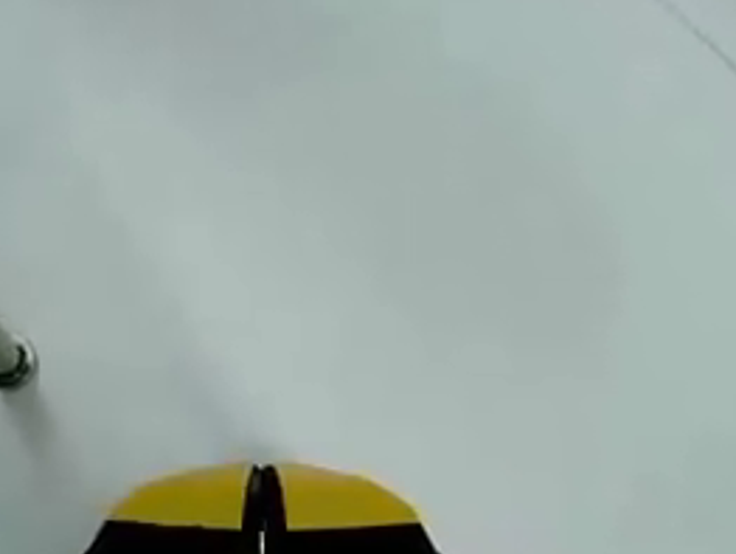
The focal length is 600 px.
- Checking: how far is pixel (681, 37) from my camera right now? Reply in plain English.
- The distance between the lens and pixel (681, 37) is 28.8 cm.
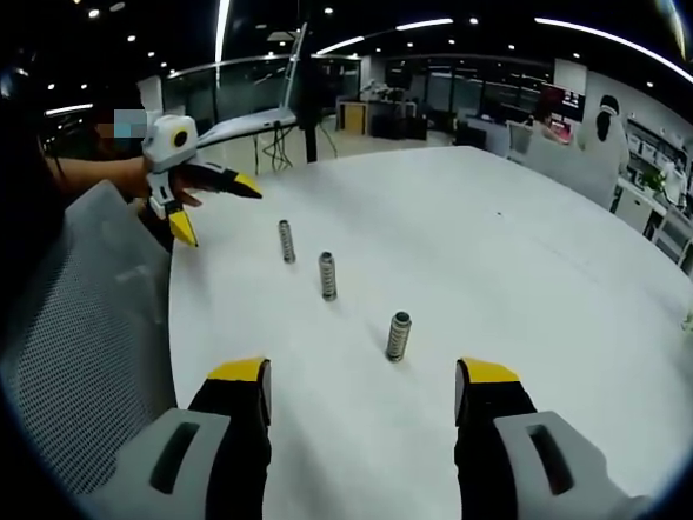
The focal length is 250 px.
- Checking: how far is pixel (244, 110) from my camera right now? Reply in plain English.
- The distance between the lens and pixel (244, 110) is 402.4 cm.
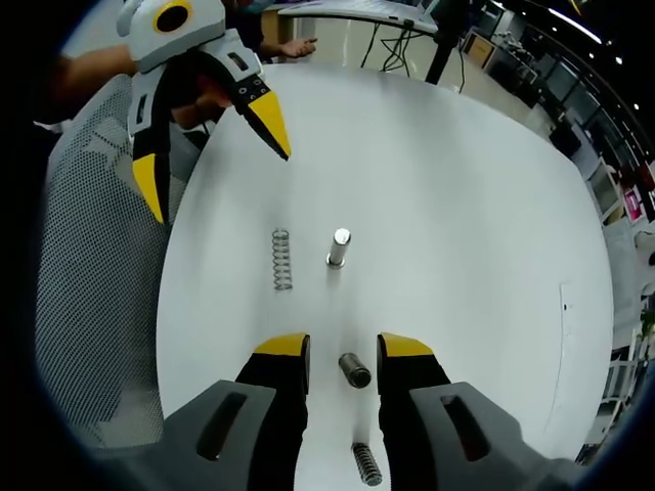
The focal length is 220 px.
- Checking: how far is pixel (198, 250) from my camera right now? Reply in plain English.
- The distance between the lens and pixel (198, 250) is 18.6 cm.
